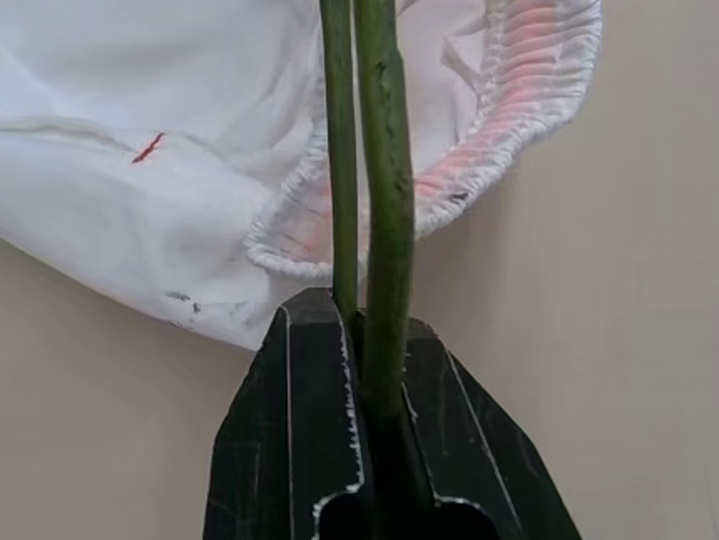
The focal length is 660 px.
point (499, 259) distance from lens	7.2 in
point (293, 106) z-depth	6.5 in
point (72, 96) camera depth	6.3 in
point (499, 259) ↔ point (76, 276) distance	4.3 in
real distance point (156, 254) to point (72, 96)	2.1 in
point (188, 209) depth	5.6 in
